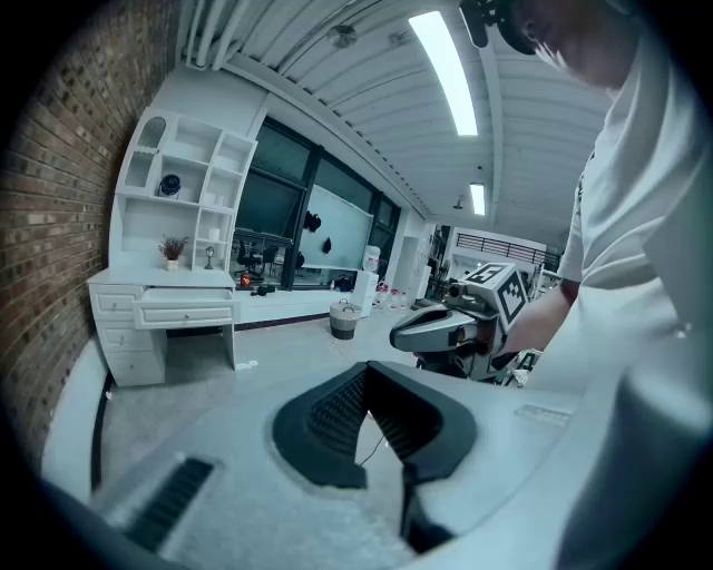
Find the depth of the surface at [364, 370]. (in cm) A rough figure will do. 10 centimetres
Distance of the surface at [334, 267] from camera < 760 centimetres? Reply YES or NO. YES
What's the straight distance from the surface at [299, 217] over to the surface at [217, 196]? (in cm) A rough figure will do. 120 centimetres
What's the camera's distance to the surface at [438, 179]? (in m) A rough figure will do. 2.75 metres
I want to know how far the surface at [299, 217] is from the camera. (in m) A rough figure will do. 2.20 metres
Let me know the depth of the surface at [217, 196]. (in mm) 1060 millimetres
